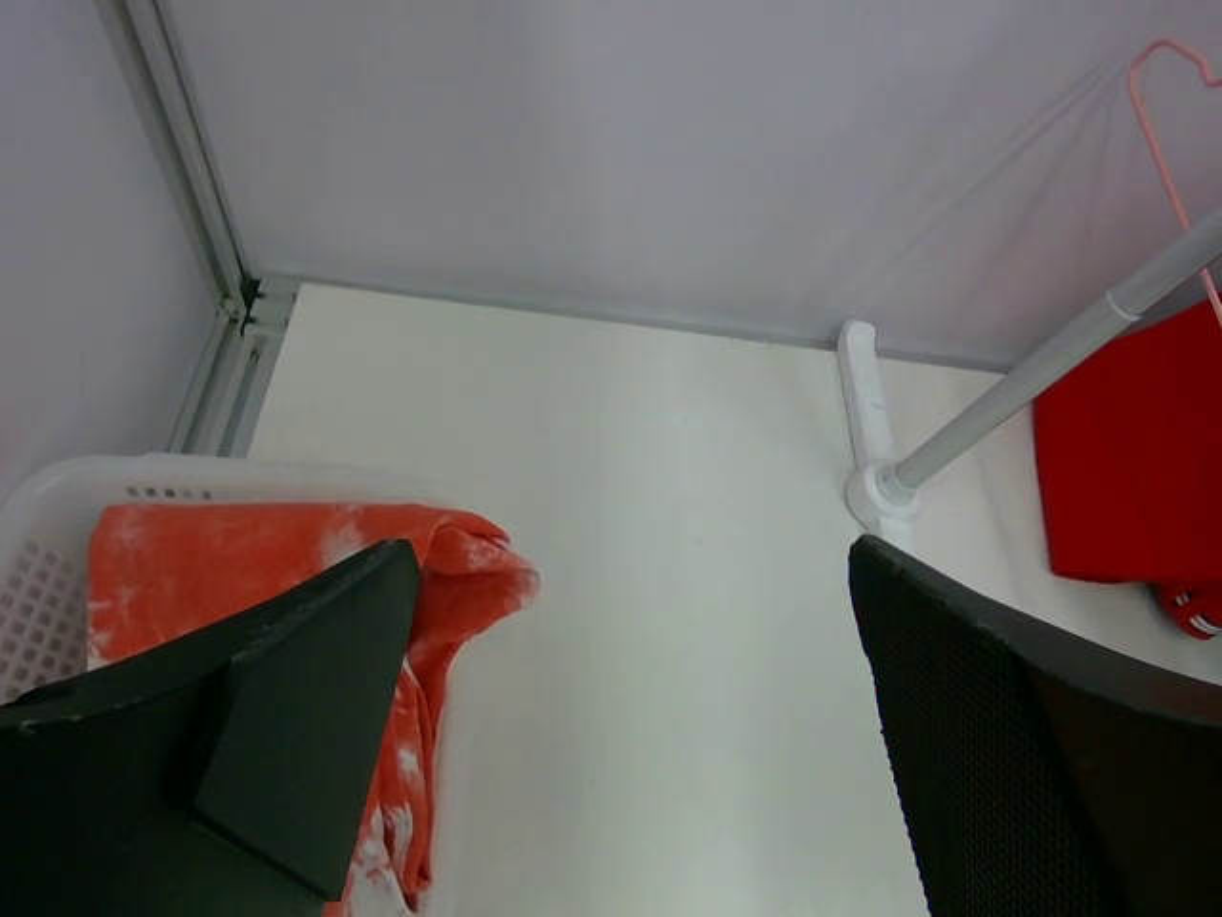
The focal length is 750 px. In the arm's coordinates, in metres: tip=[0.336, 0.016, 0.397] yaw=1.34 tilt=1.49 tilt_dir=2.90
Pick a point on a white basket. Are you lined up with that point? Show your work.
White basket: at (48, 520)
Where the gripper would land if lowered vertically: (518, 843)
Error right in the picture ≈ -0.285 m
Error up in the picture ≈ 0.141 m
Picture right, in the arm's axes = (cos(yaw), sin(yaw)) = (cos(1.34), sin(1.34)) = (0.229, 0.973)
Picture up, in the arm's axes = (-sin(yaw), cos(yaw)) = (-0.973, 0.229)
Move = error right · picture right + error up · picture up = -0.285 · (0.229, 0.973) + 0.141 · (-0.973, 0.229) = (-0.202, -0.245) m
New position = tip + move = (0.336, 0.016) + (-0.202, -0.245) = (0.134, -0.229) m
Distance to move = √((-0.202)² + (-0.245)²) = 0.318 m
Lined up (within 0.02 m)? 0.318 ≥ 0.02, so no
